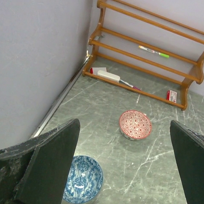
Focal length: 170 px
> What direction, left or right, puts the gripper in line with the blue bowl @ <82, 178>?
left
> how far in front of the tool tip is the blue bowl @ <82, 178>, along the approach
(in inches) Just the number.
2.2
